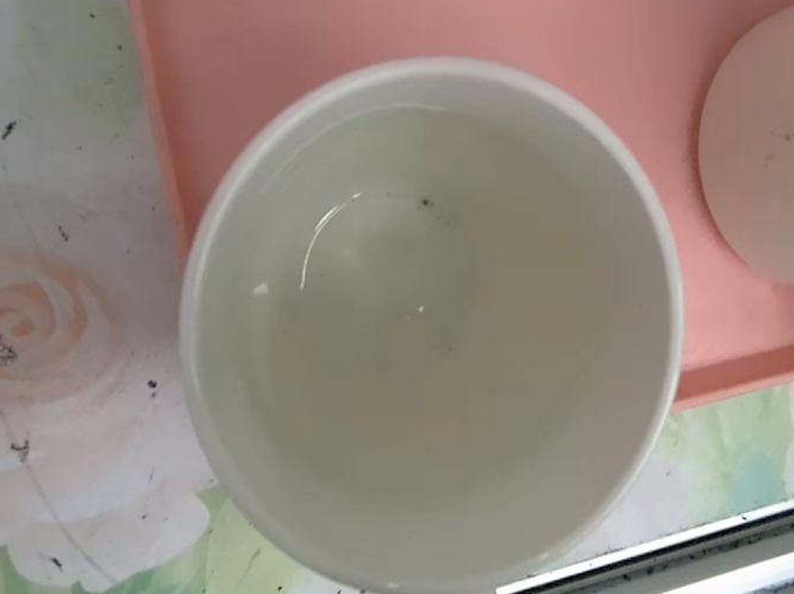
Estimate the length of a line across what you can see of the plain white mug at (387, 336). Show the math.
Actual span ≈ 8.1 cm
Edge pixels: (200, 226), (630, 480)
Span in pixels = √((630 - 200)² + (480 - 226)²) = 499 px
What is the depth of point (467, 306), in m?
0.230
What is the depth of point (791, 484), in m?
0.266
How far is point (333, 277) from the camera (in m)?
0.221
